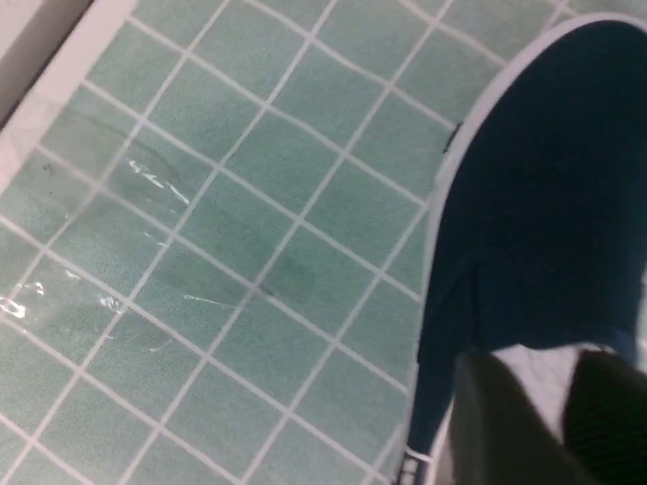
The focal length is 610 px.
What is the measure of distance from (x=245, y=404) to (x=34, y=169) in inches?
6.34

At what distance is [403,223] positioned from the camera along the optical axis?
0.301 meters

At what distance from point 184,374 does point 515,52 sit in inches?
8.99

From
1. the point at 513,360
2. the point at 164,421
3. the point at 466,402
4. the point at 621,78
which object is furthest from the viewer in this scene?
the point at 164,421

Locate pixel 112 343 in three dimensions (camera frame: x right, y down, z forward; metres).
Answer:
(-0.104, 0.050, 0.298)

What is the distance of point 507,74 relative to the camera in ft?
0.907

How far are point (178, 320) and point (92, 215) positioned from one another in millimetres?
69

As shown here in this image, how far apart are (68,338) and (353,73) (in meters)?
0.195

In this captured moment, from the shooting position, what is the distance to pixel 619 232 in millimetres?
225

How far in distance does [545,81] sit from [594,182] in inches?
2.06

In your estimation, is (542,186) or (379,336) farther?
(379,336)

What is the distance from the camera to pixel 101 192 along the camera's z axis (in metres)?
0.306

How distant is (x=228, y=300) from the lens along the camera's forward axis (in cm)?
29.9

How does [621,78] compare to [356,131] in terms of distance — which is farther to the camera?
[356,131]

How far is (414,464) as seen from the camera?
0.226 metres

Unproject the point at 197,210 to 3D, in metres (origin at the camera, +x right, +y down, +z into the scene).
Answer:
(-0.064, -0.016, 0.304)

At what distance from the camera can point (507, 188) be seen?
9.72 inches

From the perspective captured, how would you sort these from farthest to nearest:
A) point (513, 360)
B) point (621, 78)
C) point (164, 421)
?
1. point (164, 421)
2. point (621, 78)
3. point (513, 360)

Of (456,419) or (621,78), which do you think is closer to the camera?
(456,419)

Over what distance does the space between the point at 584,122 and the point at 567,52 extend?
3.6cm

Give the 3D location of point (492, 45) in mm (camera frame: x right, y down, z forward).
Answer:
(84, -98, 310)

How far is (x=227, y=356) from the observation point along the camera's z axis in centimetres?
29.6

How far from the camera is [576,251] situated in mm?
223
